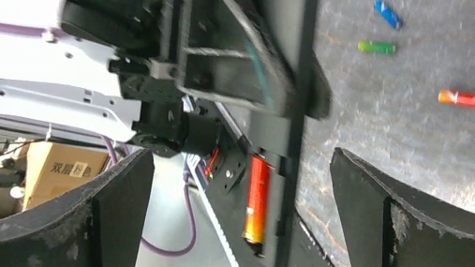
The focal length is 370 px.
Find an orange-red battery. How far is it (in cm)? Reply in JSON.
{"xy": [257, 199], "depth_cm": 17.6}
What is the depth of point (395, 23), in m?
0.369
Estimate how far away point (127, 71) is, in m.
0.320
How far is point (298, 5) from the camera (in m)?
0.150
